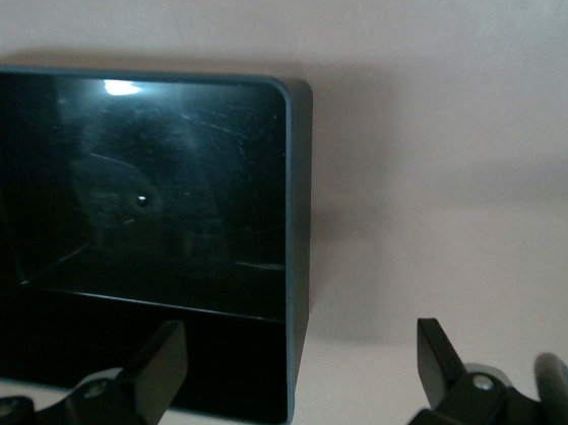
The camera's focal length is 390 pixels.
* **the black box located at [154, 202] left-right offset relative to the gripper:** 13.5 centimetres left
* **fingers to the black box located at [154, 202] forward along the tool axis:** 17.5 centimetres
